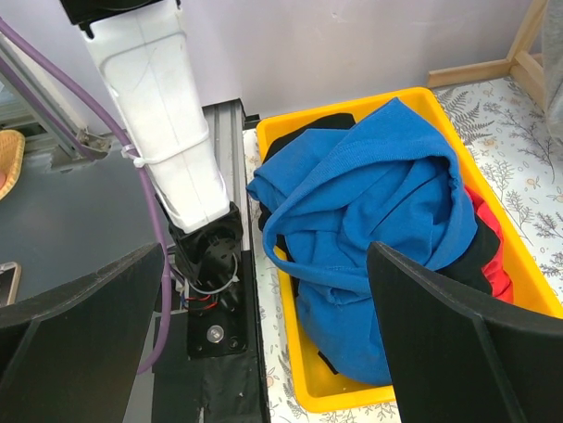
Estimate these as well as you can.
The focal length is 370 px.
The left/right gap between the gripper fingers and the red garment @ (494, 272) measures 22.1 centimetres right.
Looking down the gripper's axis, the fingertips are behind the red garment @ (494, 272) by 9.4 centimetres.
